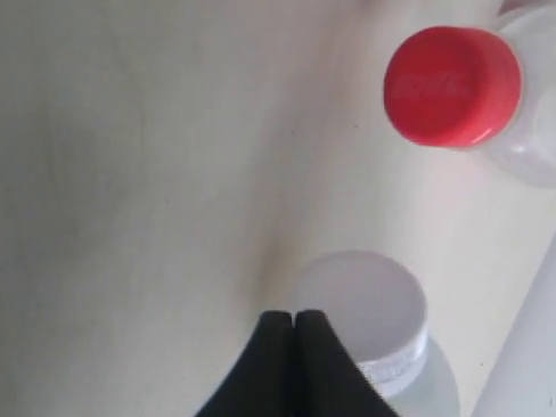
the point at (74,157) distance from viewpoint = 0.12 metres
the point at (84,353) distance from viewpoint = 0.14 metres
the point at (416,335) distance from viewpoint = 0.15 metres
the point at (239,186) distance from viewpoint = 0.16 metres
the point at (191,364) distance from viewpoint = 0.18 metres
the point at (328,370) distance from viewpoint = 0.09 metres
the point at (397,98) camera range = 0.14 metres
